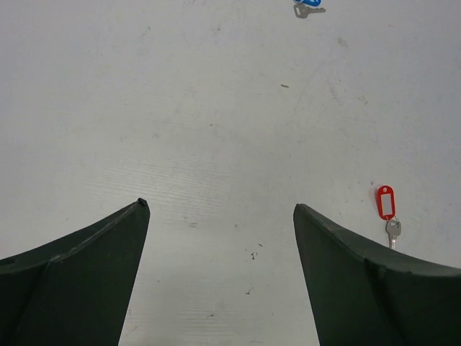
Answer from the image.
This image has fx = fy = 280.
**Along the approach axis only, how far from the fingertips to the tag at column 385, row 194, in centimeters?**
14.8 cm

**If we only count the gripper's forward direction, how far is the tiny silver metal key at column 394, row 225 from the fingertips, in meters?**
0.116 m

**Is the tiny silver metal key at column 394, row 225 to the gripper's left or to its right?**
right

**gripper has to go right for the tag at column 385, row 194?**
yes

